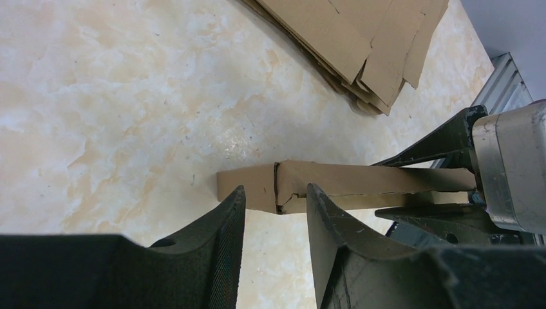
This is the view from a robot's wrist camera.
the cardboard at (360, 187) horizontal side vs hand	right
